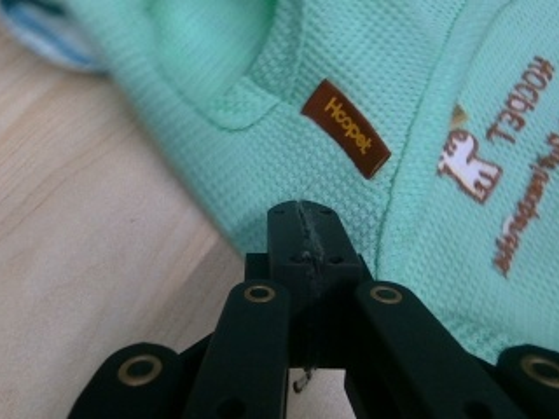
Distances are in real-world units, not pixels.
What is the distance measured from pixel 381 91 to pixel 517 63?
0.063 meters

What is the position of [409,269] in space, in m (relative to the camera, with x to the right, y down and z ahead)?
(0.033, 0.015, 0.098)

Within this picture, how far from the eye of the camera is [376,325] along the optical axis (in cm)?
6.3

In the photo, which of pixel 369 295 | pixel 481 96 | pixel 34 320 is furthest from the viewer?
pixel 481 96

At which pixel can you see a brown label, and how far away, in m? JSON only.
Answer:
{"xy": [346, 128], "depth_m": 0.101}

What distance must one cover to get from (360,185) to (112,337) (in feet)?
0.257

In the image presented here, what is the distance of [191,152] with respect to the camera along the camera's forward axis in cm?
9.7

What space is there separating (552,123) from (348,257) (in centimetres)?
9.5

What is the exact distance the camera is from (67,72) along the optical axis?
0.403 ft

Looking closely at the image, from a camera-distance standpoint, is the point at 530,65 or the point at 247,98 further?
the point at 530,65

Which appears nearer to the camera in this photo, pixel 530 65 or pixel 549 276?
pixel 549 276

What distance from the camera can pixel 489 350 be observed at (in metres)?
0.093

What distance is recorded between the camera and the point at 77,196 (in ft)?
0.365

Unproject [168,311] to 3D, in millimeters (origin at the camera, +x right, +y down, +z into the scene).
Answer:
(-31, 29, 105)

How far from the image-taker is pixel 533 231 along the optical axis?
0.119 m

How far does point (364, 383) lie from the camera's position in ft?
0.229

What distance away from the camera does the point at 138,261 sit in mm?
108

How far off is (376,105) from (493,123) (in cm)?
4.2
